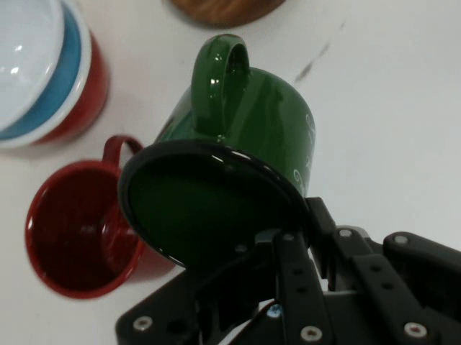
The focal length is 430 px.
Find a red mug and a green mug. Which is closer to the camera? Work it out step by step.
Red mug: at (79, 238), depth: about 37.3 cm
Green mug: at (231, 143), depth: about 16.2 cm
Compare the depths: 16.2 < 37.3
Answer: green mug
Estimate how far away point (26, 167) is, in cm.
43.9
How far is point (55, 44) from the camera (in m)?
0.337
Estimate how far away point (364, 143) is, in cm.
35.2
